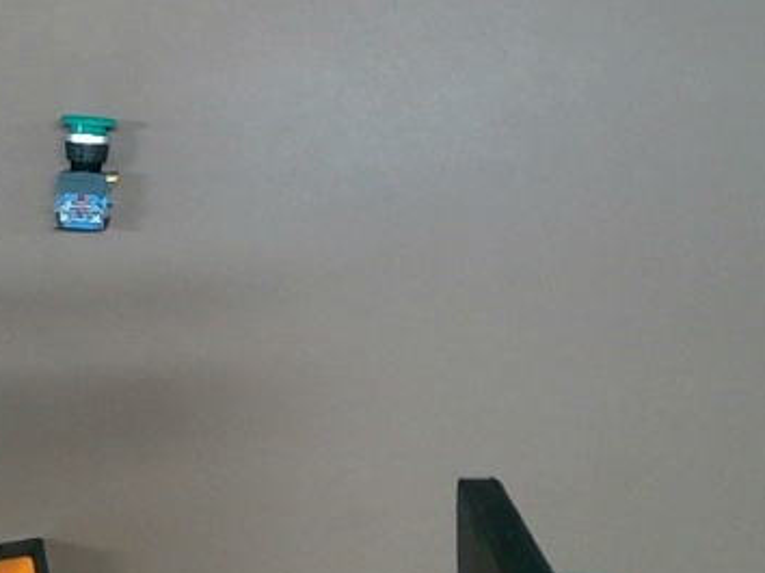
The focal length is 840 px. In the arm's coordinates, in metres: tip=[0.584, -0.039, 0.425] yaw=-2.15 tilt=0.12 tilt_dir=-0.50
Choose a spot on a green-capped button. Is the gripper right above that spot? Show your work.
Green-capped button: pixel (87, 174)
Spot straight below the gripper: (251, 275)
Offset right in the image ~ -0.111 m
Offset up in the image ~ 0.072 m
Image right, in the arm's axes = (cos(yaw), sin(yaw)) = (cos(-2.15), sin(-2.15)) = (-0.547, -0.837)
Image up, in the arm's axes = (-sin(yaw), cos(yaw)) = (0.837, -0.547)
Move = offset right * image right + offset up * image up = -0.111 * (-0.547, -0.837) + 0.072 * (0.837, -0.547) = (0.121, 0.054) m
Target = tip + move = (0.584, -0.039) + (0.121, 0.054) = (0.705, 0.015) m
Length of the move = sqrt(0.121**2 + 0.054**2) = 0.133 m
Lined up (within 0.02 m)? 0.133 >= 0.02, so no
